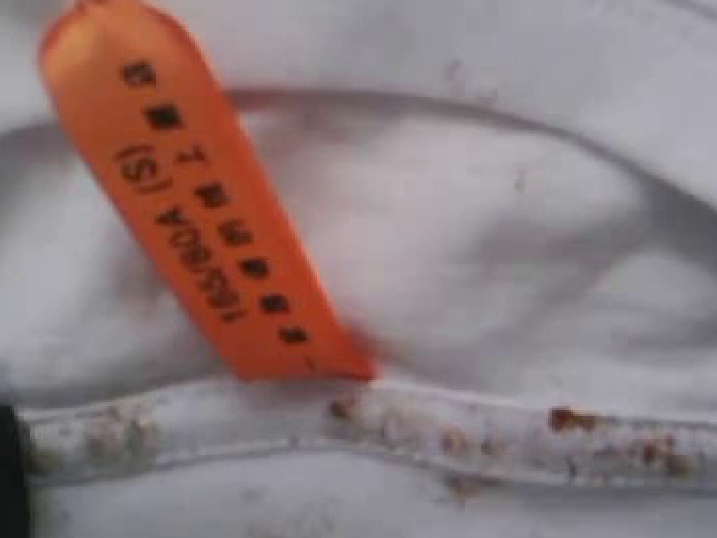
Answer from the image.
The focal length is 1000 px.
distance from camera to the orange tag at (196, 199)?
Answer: 9.9 centimetres
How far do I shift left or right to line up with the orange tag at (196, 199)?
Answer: Left: 2.3 centimetres
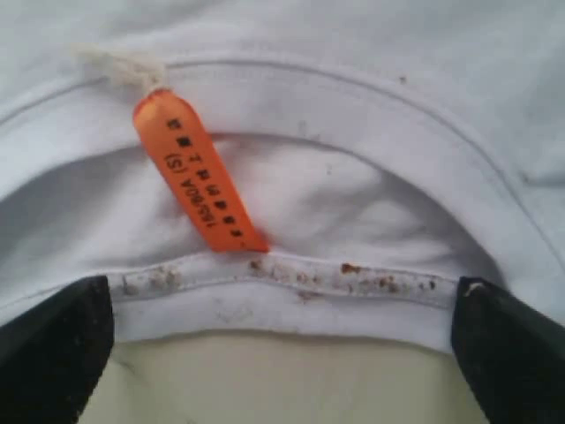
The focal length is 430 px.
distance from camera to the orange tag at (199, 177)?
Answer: 10.6 centimetres
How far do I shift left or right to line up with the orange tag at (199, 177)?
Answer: Left: 2.2 centimetres
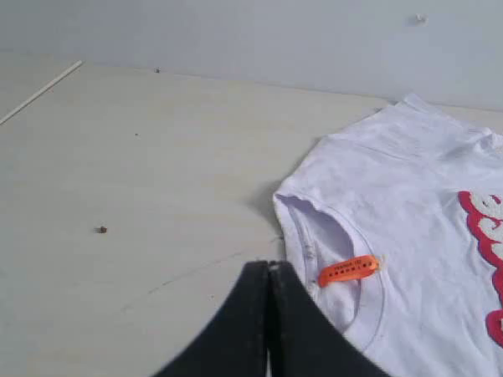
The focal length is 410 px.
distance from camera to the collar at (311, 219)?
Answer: 40.2 centimetres
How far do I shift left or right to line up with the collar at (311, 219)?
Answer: Right: 4.3 centimetres
